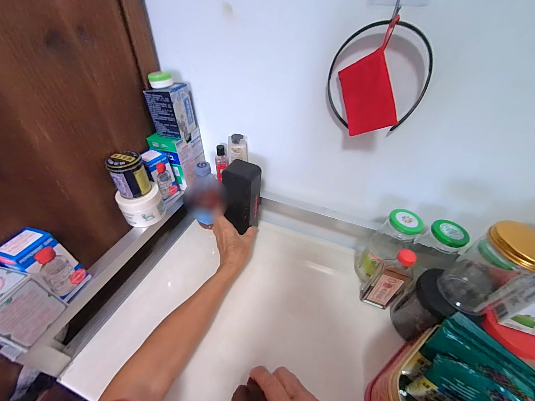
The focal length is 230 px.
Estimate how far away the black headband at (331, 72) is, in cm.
31.9
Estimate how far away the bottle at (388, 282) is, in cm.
38.3
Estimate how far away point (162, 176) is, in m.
0.425
